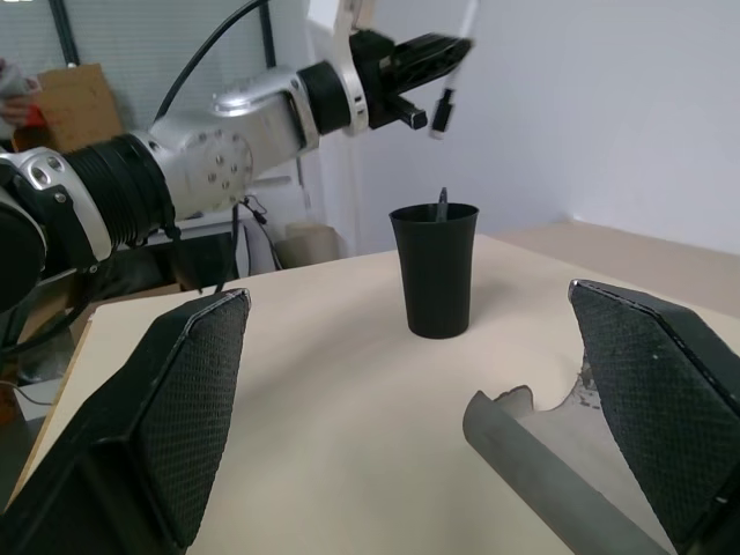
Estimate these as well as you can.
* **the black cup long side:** 13.2 cm
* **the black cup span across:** 6.4 cm
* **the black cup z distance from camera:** 41.3 cm
